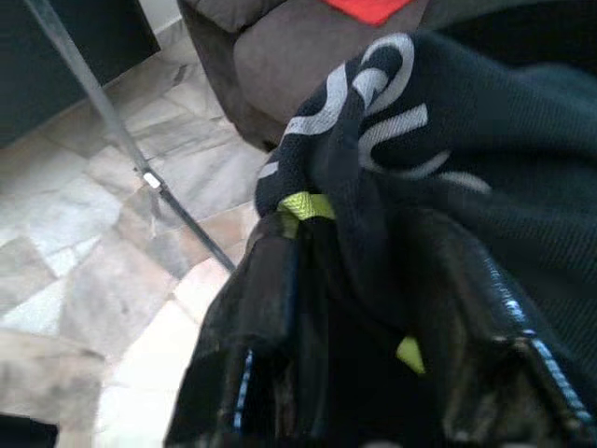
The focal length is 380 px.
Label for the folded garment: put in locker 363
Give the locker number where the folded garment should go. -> Locker 363
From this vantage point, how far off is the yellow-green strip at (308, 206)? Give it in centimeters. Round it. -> ~9 cm
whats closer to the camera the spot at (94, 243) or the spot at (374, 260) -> the spot at (374, 260)
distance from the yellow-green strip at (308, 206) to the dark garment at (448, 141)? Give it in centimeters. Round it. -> ~5 cm
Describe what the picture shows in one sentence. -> A black gripper with yellow-green parts is at a dark cloth with pale lettering, with a stone-patterned floor, a thin metal pole and a brownish-grey sofa behind it.
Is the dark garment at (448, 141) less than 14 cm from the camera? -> yes
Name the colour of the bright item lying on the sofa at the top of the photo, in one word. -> Red
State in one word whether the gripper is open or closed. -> Closed
